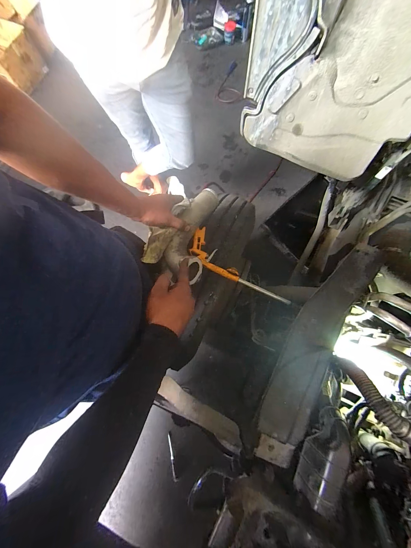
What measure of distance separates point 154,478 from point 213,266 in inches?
47.28

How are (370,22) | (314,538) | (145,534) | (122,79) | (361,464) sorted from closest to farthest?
(314,538), (370,22), (361,464), (122,79), (145,534)

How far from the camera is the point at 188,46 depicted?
176.3 cm

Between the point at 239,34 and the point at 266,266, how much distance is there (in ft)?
5.993

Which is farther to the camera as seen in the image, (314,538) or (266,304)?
(266,304)

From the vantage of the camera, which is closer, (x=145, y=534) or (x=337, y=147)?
(x=337, y=147)

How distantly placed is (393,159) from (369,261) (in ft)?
1.160

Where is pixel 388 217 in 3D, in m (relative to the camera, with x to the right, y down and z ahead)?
(0.606, -0.188, 0.739)

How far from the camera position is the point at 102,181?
414mm

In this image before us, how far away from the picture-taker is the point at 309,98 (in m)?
0.537

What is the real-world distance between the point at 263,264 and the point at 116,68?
3.654ft

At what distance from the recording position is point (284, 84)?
0.525 meters

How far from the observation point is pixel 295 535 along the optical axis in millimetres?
372

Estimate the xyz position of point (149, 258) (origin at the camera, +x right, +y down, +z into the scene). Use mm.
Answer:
(-135, -39, 538)

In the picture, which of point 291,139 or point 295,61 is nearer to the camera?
point 295,61

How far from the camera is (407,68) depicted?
0.464m

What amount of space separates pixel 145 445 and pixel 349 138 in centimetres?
152.3

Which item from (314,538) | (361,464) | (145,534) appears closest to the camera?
(314,538)

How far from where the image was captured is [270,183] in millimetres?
1498

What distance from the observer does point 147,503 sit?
1.076m

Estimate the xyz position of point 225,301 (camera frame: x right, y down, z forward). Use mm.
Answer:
(82, 110, 898)

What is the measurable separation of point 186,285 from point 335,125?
0.544m

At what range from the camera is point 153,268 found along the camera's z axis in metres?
0.550
